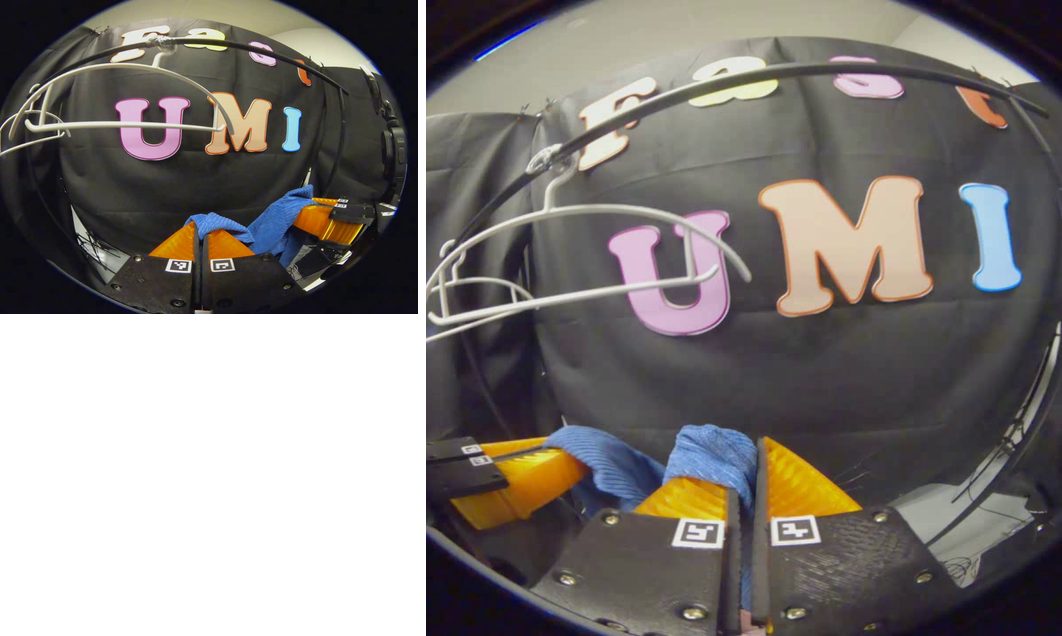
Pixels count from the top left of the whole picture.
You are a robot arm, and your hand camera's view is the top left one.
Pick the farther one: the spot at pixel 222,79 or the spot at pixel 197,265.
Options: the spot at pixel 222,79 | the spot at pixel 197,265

the spot at pixel 222,79

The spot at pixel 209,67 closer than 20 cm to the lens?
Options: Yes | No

No

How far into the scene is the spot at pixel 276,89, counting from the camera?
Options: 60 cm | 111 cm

60 cm

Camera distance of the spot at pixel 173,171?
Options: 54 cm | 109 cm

54 cm

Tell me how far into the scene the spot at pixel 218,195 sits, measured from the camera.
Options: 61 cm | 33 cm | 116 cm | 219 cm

61 cm

